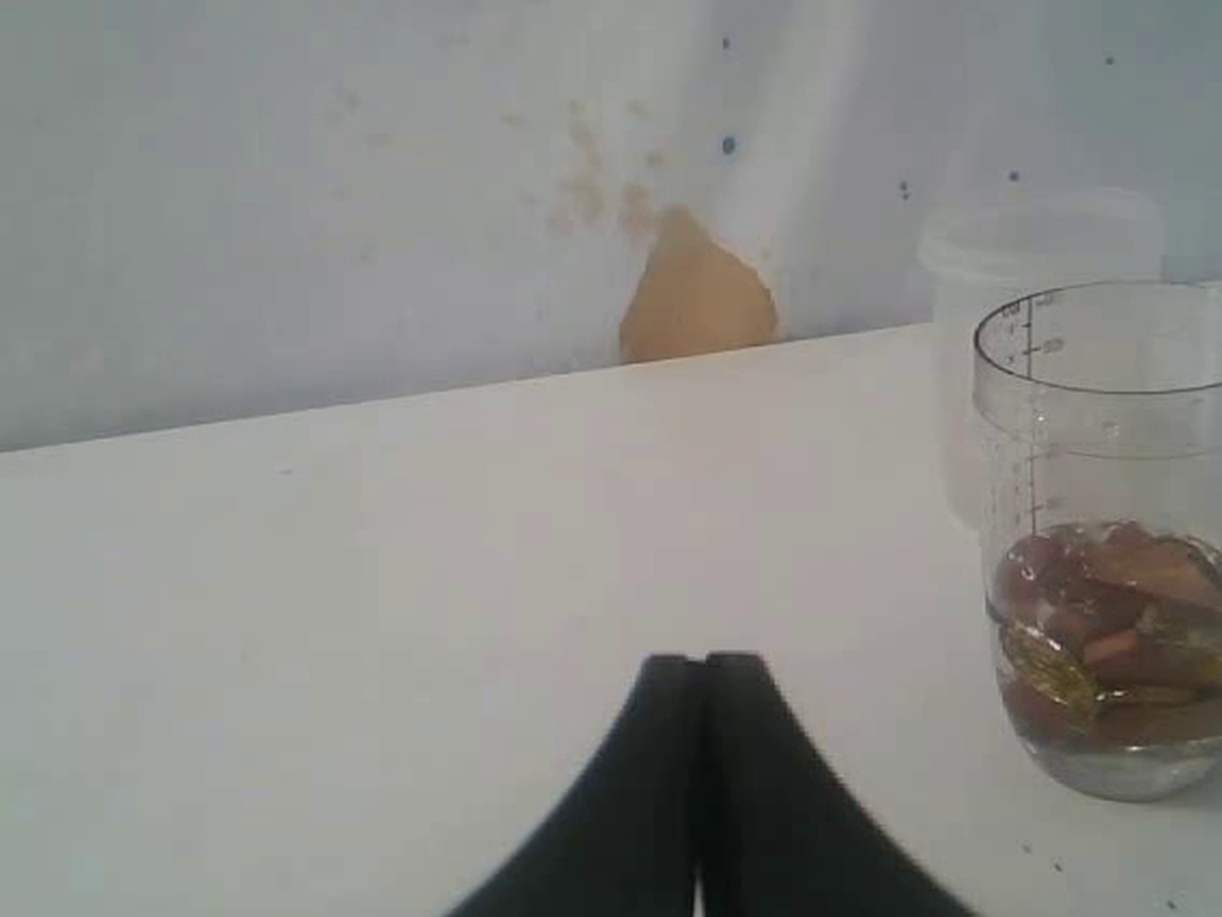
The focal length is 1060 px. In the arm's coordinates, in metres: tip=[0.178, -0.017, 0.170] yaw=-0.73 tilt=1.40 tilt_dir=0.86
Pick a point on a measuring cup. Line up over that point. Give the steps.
Measuring cup: pixel (1134, 532)
Where the gripper would land: below the image
Error right in the image: about 0.111 m
Error up in the image: about 0.150 m
Image right, in the arm's axes = (cos(yaw), sin(yaw)) = (cos(-0.73), sin(-0.73)) = (0.745, -0.667)
Image up, in the arm's axes = (-sin(yaw), cos(yaw)) = (0.667, 0.745)
Move = error right * image right + error up * image up = 0.111 * (0.745, -0.667) + 0.150 * (0.667, 0.745) = (0.183, 0.038) m
New position = tip + move = (0.178, -0.017) + (0.183, 0.038) = (0.361, 0.021) m
Length of the move = sqrt(0.183^2 + 0.038^2) = 0.187 m
Lined up before moving (within 0.02 m)? 0.187 >= 0.02, so no
